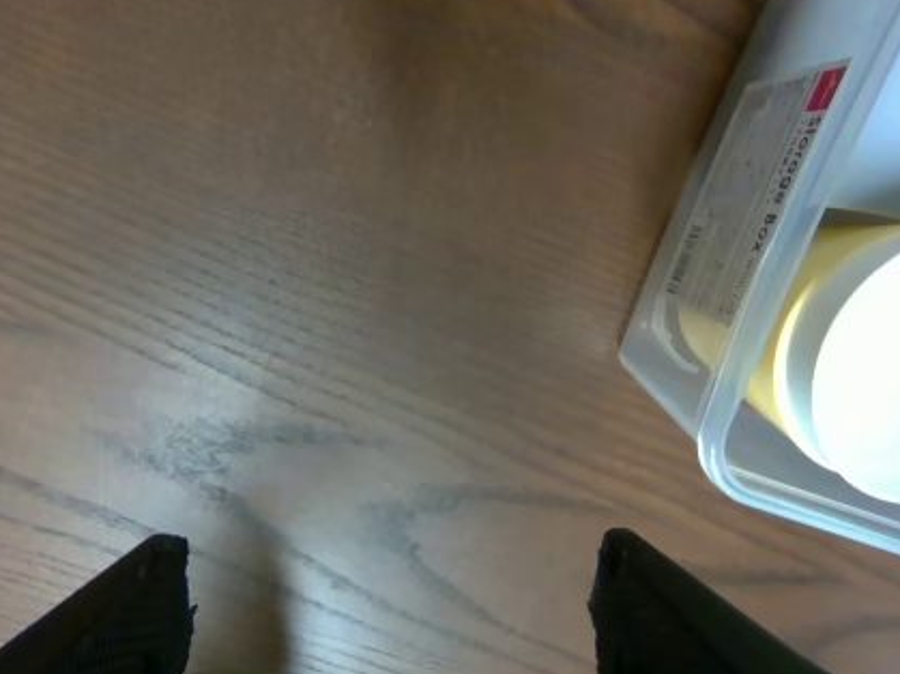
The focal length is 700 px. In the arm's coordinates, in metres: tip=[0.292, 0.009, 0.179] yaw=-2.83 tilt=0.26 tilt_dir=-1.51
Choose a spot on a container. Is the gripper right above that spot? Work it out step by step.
Container: pixel (836, 86)
Spot straight below the gripper: (343, 307)
Offset right in the picture ≈ 0.134 m
Offset up in the picture ≈ 0.078 m
Picture right, in the arm's axes = (cos(yaw), sin(yaw)) = (cos(-2.83), sin(-2.83)) = (-0.952, -0.307)
Picture up, in the arm's axes = (-sin(yaw), cos(yaw)) = (0.307, -0.952)
Move = offset right × picture right + offset up × picture up = 0.134 × (-0.952, -0.307) + 0.078 × (0.307, -0.952) = (-0.104, -0.115) m
Goal = tip + move = (0.292, 0.009) + (-0.104, -0.115) = (0.188, -0.106) m
Distance to move = √((-0.104)² + (-0.115)²) = 0.155 m
Lined up (within 0.02 m)? 0.155 ≥ 0.02, so no
